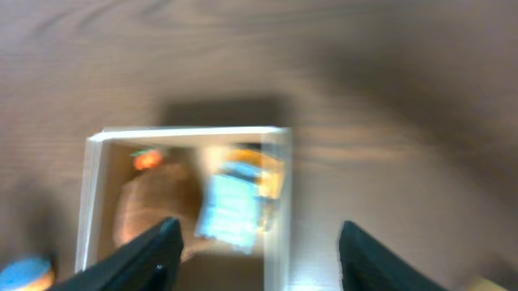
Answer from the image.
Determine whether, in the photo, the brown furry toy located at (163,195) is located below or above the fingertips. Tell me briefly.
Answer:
The brown furry toy located at (163,195) appears above the fingertips in the photo.
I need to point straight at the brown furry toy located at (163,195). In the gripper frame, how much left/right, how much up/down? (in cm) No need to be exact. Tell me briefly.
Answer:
Move the gripper 10 centimeters left and 9 centimeters down.
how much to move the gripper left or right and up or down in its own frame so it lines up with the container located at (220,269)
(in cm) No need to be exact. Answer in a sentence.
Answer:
It's 4 centimeters left and 20 centimeters down in the gripper's frame.
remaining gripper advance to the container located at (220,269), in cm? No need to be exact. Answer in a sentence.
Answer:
The forward distance from the fingertips along the gripper's pointing direction to the container located at (220,269) is 15 centimeters.
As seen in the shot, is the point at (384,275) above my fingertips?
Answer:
No.
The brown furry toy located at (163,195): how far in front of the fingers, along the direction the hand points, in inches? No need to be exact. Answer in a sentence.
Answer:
Measured along the approach axis, the fingertips are short of the brown furry toy located at (163,195) by 6 inches.
